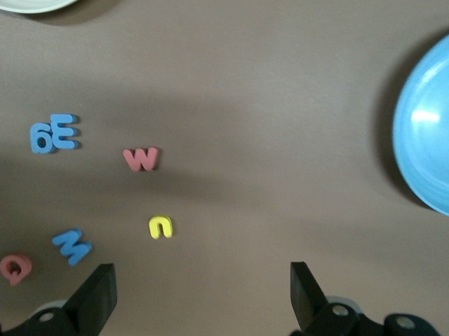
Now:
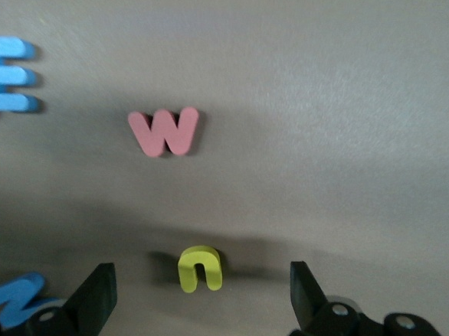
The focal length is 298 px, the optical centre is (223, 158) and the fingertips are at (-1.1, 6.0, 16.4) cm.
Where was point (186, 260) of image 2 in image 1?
[153, 222]
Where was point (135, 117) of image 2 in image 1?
[126, 151]
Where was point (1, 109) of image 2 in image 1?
[61, 147]
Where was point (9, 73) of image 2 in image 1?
[65, 131]
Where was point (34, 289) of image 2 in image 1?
[77, 236]
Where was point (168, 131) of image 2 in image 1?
[142, 158]
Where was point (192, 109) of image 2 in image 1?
[153, 147]
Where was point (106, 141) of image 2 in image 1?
[112, 162]
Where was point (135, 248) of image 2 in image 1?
[127, 215]
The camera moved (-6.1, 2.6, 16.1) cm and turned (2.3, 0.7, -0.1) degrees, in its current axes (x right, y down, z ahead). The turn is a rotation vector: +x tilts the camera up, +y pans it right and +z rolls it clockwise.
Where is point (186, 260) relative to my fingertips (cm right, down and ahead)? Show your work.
Match in image 1: (153, 222)
Lens distortion: small
With the camera's turn undone = (153, 222) rotated by (-2.3, -0.7, 0.1) degrees = (148, 235)
Parallax in x = 148 - 186 = -38 px
Pixels from centre = 148 - 223 = -75 px
Depth = (focal length * move right - pixels from centre * move ahead) / parallax = (298 * (-6.1) - (-75) * 16.1) / (-38) = (-1817.8 - (-1207.5)) / (-38) = -610.3 / (-38) = 16.1 cm
Right of the camera = (x - centre x) * depth / focal length = (186 - 223) * 16.1 / 298 = -2.0 cm
Down from the camera = (y - centre y) * depth / focal length = (260 - 158) * 16.1 / 298 = 5.5 cm
From the fingertips = (right, down, depth) - fingertips = (-2.0, 5.5, 16.1) - (-1.1, 6.0, 16.4) = (-0.9, -0.5, -0.3) cm
Between the fingers? yes
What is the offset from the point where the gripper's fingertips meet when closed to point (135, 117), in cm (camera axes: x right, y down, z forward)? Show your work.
Match in image 1: (126, 151)
Lens distortion: small
With the camera's turn undone = (126, 151) rotated by (-2.3, -0.7, 0.1) degrees = (122, 163)
Parallax in y = 163 - 117 = 46 px
Pixels from centre = 163 - 158 = 5 px
Depth = (focal length * move down - pixels from centre * move ahead) / parallax = (298 * 2.6 - 5 * 16.1) / 46 = (774.8 - 80.5) / 46 = 694.3 / 46 = 15.1 cm
Right of the camera = (x - centre x) * depth / focal length = (135 - 223) * 15.1 / 298 = -4.5 cm
Down from the camera = (y - centre y) * depth / focal length = (117 - 158) * 15.1 / 298 = -2.1 cm
From the fingertips = (right, down, depth) - fingertips = (-4.5, -2.1, 15.1) - (-1.1, 6.0, 16.4) = (-3.4, -8.1, -1.3) cm
Between the fingers? no
